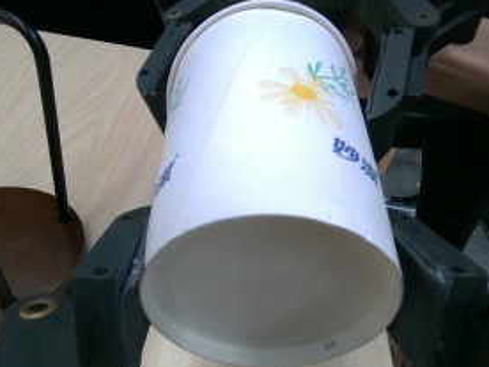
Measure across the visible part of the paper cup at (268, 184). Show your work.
True span ~ 4.5 cm
Edges: (152, 210), (374, 161)
Apparent span = sqrt((374 - 152)**2 + (210 - 161)**2) = 227 px
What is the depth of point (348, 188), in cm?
6.6
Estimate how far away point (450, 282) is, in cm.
6.5
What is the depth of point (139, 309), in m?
0.075
